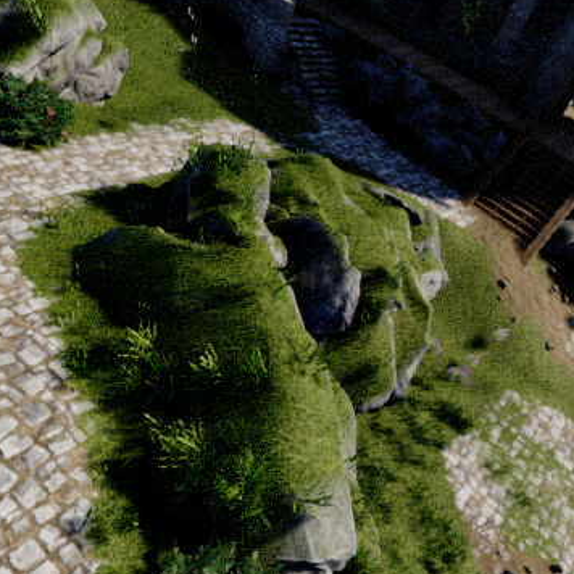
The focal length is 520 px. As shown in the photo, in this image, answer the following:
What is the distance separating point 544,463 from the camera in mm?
13882

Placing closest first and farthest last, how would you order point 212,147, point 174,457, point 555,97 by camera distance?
point 174,457 < point 212,147 < point 555,97

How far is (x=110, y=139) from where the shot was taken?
47.2 ft

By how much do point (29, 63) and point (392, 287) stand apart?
10.5 metres

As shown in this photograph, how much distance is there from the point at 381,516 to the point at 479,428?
4.92 meters

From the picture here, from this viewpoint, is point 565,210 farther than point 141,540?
Yes

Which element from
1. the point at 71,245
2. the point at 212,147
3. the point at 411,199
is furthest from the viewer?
the point at 411,199

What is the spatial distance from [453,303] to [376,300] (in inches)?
204

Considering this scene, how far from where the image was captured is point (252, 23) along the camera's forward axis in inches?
898

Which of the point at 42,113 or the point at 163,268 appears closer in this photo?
the point at 163,268

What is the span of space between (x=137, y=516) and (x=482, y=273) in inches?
570

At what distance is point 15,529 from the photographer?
618 cm

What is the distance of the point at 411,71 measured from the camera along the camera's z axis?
22.1 meters

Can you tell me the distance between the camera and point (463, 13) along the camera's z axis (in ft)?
86.9

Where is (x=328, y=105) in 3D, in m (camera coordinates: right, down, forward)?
(1.74, -7.38, 22.70)

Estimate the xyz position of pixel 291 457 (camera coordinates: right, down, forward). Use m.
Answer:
(0.06, 2.60, 7.53)

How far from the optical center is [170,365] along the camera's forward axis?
27.9 ft

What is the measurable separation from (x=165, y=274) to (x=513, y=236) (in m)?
14.7

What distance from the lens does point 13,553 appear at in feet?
19.7

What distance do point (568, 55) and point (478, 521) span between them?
1938 cm

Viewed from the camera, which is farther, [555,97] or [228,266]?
[555,97]

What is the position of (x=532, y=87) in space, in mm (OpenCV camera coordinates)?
(10548, -8327, 23239)

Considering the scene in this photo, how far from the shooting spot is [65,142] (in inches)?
528
